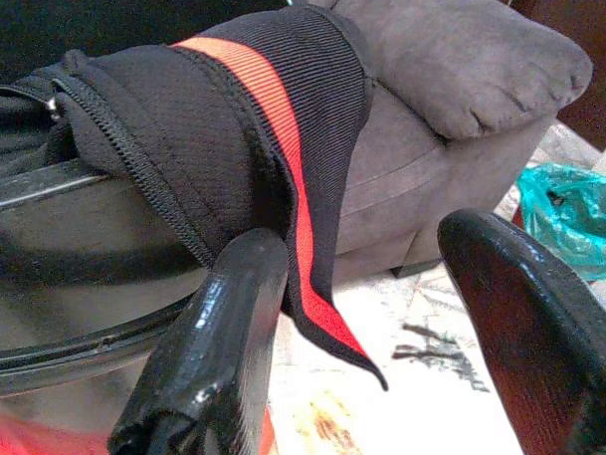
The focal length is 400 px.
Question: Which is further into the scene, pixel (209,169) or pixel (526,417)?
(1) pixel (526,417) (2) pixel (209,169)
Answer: (2) pixel (209,169)

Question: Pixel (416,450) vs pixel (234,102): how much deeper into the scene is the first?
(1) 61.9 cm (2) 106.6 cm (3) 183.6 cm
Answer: (1) 61.9 cm

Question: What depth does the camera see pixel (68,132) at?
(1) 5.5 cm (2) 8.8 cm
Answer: (2) 8.8 cm

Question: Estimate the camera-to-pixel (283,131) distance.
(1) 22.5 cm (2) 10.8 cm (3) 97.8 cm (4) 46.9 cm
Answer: (2) 10.8 cm

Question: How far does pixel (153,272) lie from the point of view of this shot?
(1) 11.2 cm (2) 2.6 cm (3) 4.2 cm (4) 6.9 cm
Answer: (1) 11.2 cm

